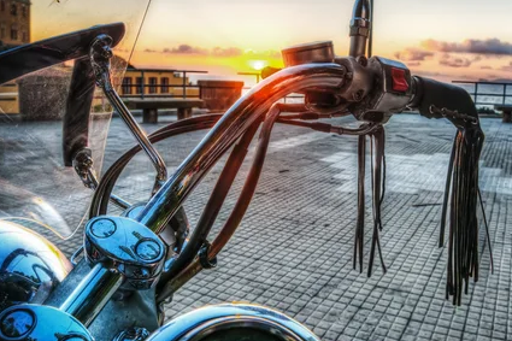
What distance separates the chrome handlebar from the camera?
52.9 cm
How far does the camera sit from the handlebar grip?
74.5 cm
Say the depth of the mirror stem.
73.7 cm
